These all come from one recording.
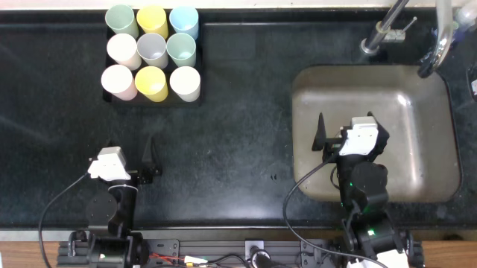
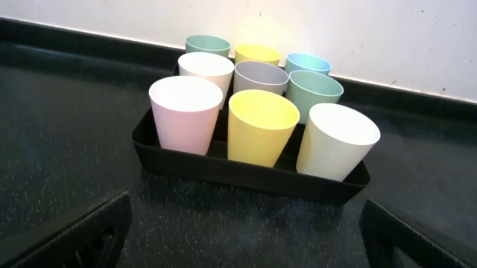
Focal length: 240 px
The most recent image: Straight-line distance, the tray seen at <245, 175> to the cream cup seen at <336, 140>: 9.9 cm.
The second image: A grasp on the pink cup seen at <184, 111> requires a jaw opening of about 6.6 cm.
